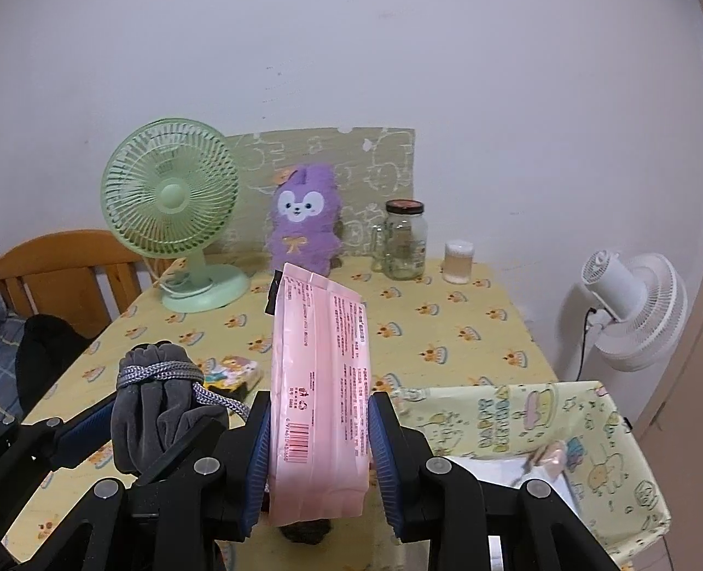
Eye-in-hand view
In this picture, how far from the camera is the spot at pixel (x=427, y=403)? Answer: 23cm
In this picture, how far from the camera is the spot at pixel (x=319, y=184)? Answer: 62cm
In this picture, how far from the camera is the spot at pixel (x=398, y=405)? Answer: 22cm
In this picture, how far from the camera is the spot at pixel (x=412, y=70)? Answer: 56cm
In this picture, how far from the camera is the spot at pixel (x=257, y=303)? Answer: 55cm
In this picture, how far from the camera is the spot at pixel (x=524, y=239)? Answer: 70cm
